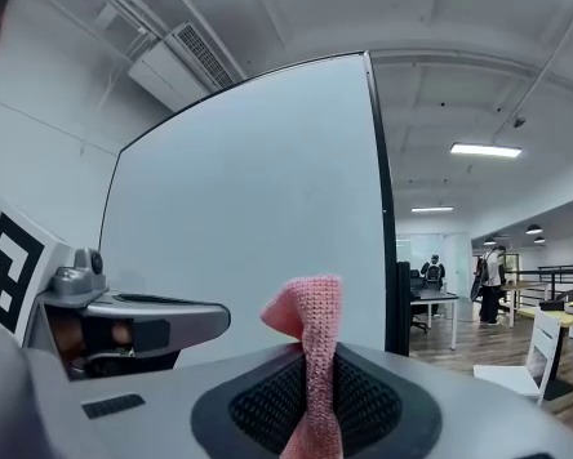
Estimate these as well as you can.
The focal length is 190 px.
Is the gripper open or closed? The gripper is closed on the pink fabric.
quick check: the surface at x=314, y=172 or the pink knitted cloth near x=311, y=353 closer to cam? pink knitted cloth near x=311, y=353
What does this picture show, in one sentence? It shows a close-up view from a gripper with a pink textured fabric at its fingers, in front of a big white panel in an open workspace.
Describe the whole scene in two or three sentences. A pink knitted or woven piece of fabric hangs at the gripper in the foreground, with grey and black gripper parts around it. Behind it stands a large, blank white panel with a dark frame. To the right is an open office-like room with a wooden floor, tables, chairs, ceiling lights and a person standing in the background.
